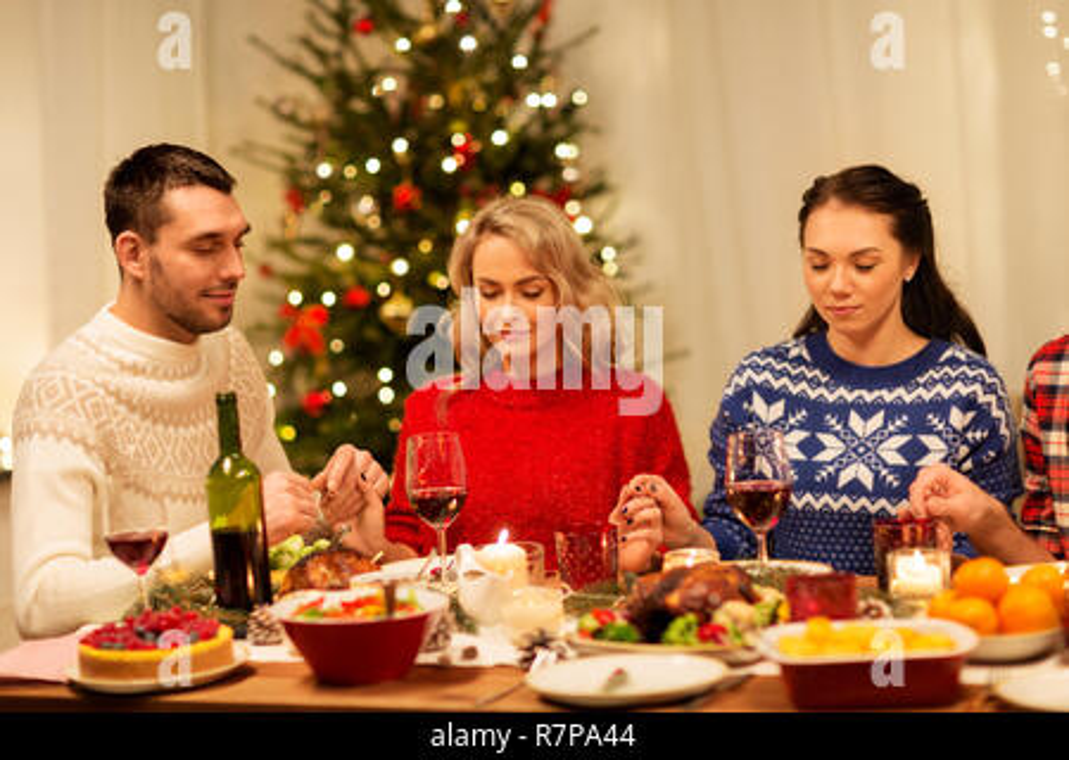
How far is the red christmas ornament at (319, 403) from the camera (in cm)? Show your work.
Opposite edges: (301, 400), (332, 400)
Actual size ≈ 10.3 cm
Size in pixels = 332 - 301 = 31 px
Focal length ≈ 1240 px
Distance = focal length · actual size / size in pixels = 1240 · 10.3 / 31 = 412.0 cm
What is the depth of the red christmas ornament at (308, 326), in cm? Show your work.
Opposite edges: (314, 304), (314, 355)
Actual size ≈ 17.5 cm
Size in pixels = 355 - 304 = 51 px
Distance = focal length · actual size / size in pixels = 1240 · 17.5 / 51 = 425.5 cm
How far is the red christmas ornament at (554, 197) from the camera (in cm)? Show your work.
Opposite edges: (535, 188), (569, 201)
Actual size ≈ 12.4 cm
Size in pixels = √((569 - 535)² + (201 - 188)²) = 36 px
Distance = focal length · actual size / size in pixels = 1240 · 12.4 / 36 = 427.1 cm
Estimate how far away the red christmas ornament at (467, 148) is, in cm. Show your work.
Opposite edges: (466, 132), (466, 168)
Actual size ≈ 12.1 cm
Size in pixels = 168 - 132 = 36 px
Distance = focal length · actual size / size in pixels = 1240 · 12.1 / 36 = 416.8 cm
